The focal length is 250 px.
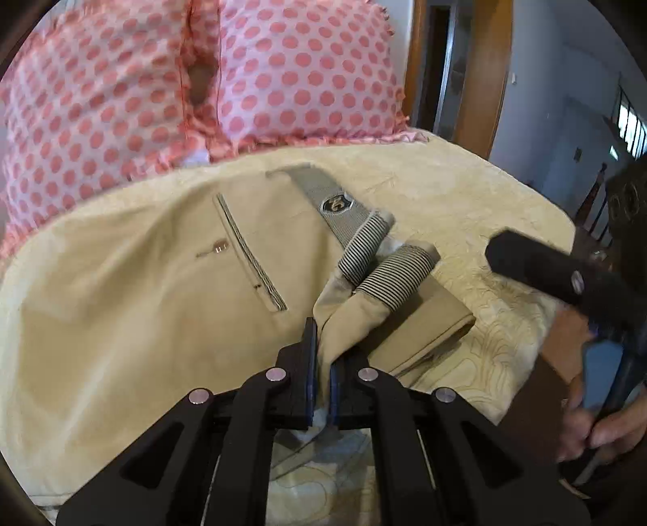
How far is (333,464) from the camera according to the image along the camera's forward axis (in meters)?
0.083

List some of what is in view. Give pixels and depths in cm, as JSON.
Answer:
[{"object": "grey waistband", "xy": [324, 194], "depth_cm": 19.8}, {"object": "cream bedspread", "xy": [465, 202], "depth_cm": 26.8}]

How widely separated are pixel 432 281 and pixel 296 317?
85 mm

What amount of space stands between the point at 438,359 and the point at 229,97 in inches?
18.07

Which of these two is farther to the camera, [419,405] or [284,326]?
[284,326]

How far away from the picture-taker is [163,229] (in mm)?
161

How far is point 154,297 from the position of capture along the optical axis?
0.127 metres

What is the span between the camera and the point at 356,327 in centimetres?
10.2

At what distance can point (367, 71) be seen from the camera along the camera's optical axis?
0.367 meters

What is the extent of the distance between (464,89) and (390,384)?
183.3 cm

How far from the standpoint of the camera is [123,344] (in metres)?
0.103

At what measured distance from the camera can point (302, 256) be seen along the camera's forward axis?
15.5 centimetres

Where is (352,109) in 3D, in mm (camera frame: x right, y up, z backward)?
(54, 286, -394)

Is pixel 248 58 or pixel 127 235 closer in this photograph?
pixel 127 235

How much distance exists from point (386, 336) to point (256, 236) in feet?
0.344

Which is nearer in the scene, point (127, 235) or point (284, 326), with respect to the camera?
point (284, 326)

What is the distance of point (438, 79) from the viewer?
1.175 m

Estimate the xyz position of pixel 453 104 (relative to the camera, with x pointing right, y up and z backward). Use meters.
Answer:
(0.839, 1.029, -1.200)
